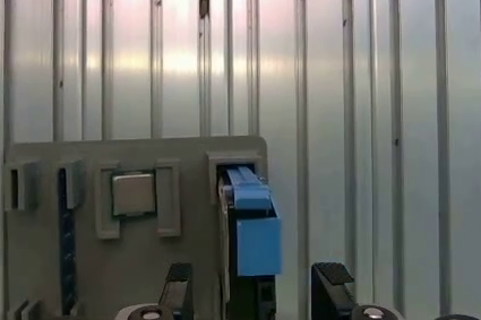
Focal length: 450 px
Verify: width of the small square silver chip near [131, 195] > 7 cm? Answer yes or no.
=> No.
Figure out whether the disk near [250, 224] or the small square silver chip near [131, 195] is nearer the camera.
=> The disk, I think.
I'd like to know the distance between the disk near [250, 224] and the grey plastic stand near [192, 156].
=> Straight line: 6.1 in.
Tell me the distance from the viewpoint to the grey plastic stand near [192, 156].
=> It's 14.1 in away.
